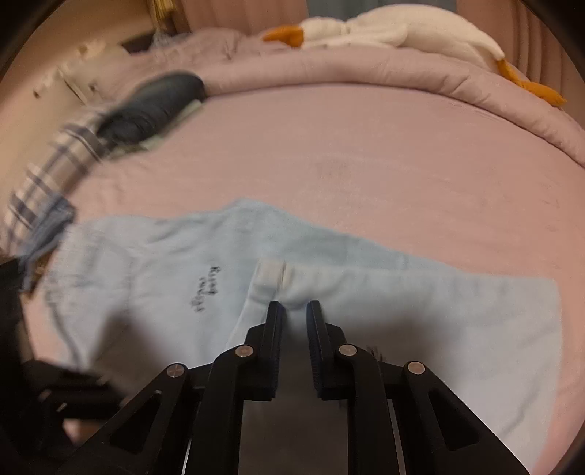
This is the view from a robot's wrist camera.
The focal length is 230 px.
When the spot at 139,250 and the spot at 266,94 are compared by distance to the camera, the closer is the spot at 139,250.
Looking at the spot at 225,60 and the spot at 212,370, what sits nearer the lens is the spot at 212,370.
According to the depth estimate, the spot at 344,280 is 13.3 cm from the camera.
